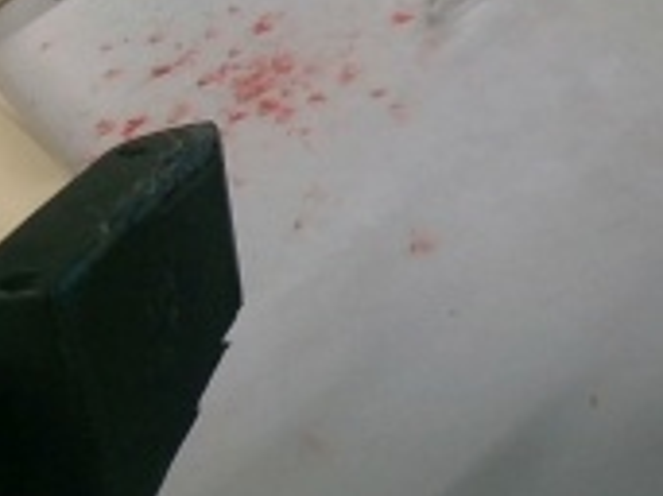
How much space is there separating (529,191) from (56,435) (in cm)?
9.3

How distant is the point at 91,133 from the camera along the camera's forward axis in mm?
192

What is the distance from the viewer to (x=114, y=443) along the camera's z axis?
0.266 ft

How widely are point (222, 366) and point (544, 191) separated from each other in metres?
0.063

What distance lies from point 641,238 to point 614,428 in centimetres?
3.3

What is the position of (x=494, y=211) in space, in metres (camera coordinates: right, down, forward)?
(0.029, -0.006, 0.147)

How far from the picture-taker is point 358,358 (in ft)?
0.463

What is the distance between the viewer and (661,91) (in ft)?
0.482

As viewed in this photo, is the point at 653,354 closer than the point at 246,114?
Yes

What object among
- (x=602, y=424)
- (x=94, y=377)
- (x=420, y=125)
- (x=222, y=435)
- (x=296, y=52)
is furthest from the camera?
(x=296, y=52)

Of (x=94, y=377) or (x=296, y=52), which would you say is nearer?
(x=94, y=377)

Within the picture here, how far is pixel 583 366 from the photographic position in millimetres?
126

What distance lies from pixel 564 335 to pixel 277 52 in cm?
9.3

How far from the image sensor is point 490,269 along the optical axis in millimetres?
141

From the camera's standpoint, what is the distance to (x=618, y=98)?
150 millimetres

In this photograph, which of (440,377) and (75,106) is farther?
(75,106)

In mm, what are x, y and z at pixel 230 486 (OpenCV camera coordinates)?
(-15, 37, 138)

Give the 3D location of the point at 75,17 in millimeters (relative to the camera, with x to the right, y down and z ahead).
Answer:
(-60, -56, 217)

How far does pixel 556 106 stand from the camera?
0.154 m

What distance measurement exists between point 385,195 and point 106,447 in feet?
0.285

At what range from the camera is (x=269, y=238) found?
0.161 meters

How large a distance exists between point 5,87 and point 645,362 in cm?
14.4

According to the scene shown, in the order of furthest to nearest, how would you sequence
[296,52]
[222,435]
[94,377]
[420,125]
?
[296,52] > [420,125] > [222,435] > [94,377]
